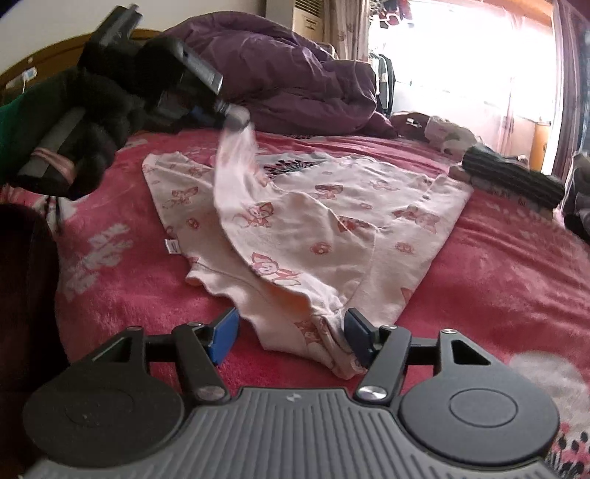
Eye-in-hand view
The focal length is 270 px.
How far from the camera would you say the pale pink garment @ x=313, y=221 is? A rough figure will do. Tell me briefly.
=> The camera is 24 cm from the pale pink garment @ x=313, y=221.
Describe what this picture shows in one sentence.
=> A gripper at the left is lifting part of a patterned, light-coloured piece of fabric on a bed, with another gripper's jaws at the bottom of the view.
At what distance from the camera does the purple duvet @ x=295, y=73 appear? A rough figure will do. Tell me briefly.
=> I'd estimate 68 cm.
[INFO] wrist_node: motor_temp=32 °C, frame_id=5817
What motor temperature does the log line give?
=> The log line gives a motor temperature of 32 °C.
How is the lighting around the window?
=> Very bright and overexposed.
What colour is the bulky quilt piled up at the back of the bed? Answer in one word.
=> Purple
